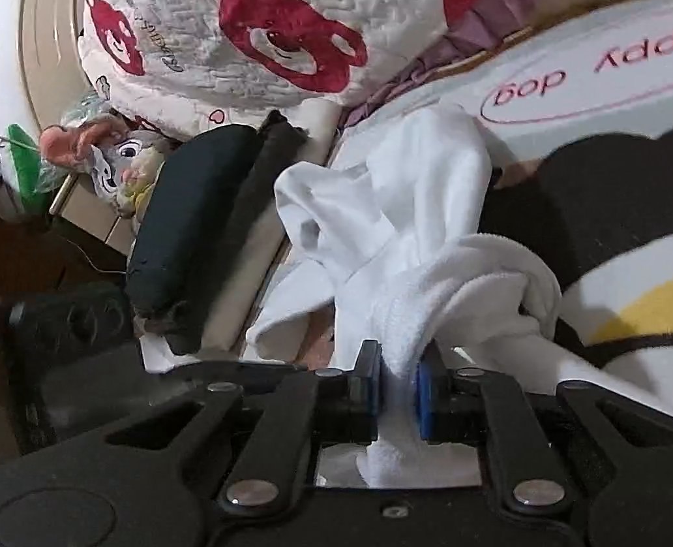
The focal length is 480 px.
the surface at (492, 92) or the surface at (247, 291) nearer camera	The surface at (492, 92).
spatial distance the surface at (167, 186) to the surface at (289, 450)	70 centimeters.
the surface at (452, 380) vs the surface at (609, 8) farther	The surface at (609, 8).
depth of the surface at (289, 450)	7 centimeters.
